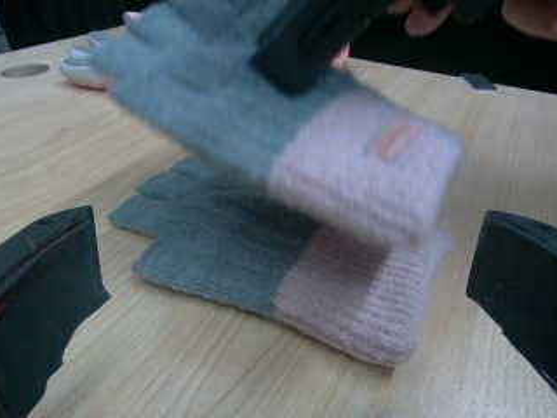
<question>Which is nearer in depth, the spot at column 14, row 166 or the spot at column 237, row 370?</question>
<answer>the spot at column 237, row 370</answer>
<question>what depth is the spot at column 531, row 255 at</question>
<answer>79 millimeters</answer>
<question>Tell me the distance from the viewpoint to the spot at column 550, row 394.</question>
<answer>139 millimeters</answer>
